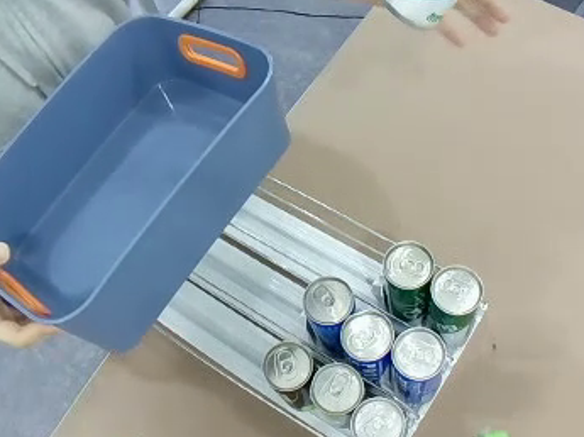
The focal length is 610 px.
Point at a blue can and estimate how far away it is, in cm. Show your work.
Location: (329, 297)
Opposite edges: (307, 316), (349, 316)
Apparent size = 349 - 307 = 42 px
Physical size ≈ 4.1 cm
Distance from the camera = focal length · physical size / apparent size = 610 · 4.1 / 42 = 59.5 cm
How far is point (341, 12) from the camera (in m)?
2.172
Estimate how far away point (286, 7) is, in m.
2.214
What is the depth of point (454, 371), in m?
0.693
